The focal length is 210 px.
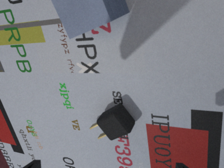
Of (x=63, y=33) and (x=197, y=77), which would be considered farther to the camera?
(x=63, y=33)

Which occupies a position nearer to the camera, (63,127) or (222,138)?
(222,138)

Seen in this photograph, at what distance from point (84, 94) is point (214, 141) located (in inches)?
4.70

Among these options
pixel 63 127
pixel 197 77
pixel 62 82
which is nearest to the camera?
pixel 197 77

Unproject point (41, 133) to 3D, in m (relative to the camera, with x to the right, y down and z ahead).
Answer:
(-0.087, 0.061, 0.257)

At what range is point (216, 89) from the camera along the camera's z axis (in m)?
0.147

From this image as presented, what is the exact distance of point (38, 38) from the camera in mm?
191

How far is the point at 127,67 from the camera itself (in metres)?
0.168

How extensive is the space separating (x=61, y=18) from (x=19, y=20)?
0.080 m

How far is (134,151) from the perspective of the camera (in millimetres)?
207

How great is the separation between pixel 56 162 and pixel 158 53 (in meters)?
0.206

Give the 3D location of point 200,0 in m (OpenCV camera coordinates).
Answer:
(0.054, -0.051, 0.127)

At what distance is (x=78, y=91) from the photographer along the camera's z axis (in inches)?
7.92

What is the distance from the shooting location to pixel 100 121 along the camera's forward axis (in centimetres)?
18.1

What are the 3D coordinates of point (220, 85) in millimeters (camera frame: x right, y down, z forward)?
(76, 1, 145)

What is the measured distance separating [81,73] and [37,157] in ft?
0.546

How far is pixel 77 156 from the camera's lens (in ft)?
0.817

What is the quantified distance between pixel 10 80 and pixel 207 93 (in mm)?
205

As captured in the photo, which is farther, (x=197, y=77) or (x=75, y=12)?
(x=197, y=77)

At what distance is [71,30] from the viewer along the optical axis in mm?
134

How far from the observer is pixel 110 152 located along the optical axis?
0.222 metres

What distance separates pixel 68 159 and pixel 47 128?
0.048 metres

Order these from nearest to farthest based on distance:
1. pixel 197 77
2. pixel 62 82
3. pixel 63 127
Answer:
pixel 197 77 → pixel 62 82 → pixel 63 127
